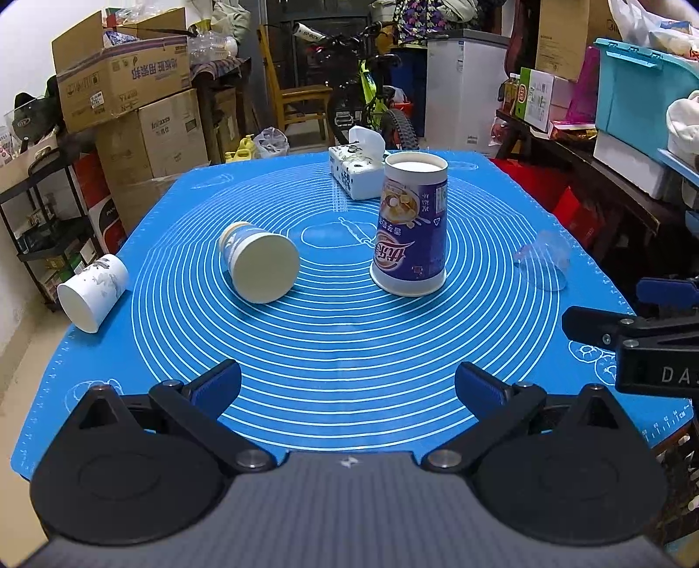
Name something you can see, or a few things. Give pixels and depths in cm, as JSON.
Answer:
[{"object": "blue mat", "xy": [341, 350], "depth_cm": 26.8}, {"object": "tissue box", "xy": [356, 175], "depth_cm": 44.7}, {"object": "purple cup", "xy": [411, 232], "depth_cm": 27.7}, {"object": "blue-and-white cup", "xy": [260, 267], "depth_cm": 28.8}, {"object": "white cup", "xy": [92, 293], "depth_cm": 26.1}]

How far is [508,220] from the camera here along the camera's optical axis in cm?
42.7

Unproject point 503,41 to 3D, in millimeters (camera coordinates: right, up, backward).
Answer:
(692, 1106, -1051)

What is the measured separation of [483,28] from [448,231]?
2.130 meters

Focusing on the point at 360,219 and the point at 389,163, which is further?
the point at 360,219

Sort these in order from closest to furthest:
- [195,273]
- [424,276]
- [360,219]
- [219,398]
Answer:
[219,398]
[424,276]
[195,273]
[360,219]

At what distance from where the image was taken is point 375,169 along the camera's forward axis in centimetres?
45.0

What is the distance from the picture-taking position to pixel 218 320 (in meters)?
0.296

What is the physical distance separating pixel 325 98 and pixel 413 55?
665 mm

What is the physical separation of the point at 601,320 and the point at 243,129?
2.033m

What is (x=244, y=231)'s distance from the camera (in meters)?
0.303

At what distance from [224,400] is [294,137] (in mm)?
2499

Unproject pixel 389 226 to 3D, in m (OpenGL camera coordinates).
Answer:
(0.035, 0.052, -0.286)

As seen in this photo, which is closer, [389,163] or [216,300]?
[389,163]

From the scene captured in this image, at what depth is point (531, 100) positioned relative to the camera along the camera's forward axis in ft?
2.934

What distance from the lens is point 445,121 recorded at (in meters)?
1.555

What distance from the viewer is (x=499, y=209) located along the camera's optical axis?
1.484ft

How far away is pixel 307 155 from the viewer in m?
0.650
